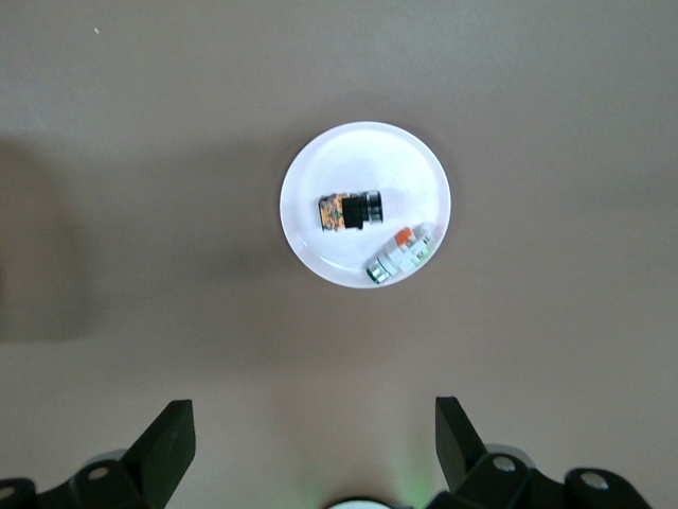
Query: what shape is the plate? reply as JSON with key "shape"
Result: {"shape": "round"}
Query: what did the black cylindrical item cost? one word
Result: Unknown
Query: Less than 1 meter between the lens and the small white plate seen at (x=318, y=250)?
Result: yes
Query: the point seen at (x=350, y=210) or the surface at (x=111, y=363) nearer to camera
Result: point seen at (x=350, y=210)
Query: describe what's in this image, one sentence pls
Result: A white plate on a plain grey-brown surface holds two small cylindrical items, one mostly black and one mostly white with an orange patch, with black gripper parts at the bottom edge.
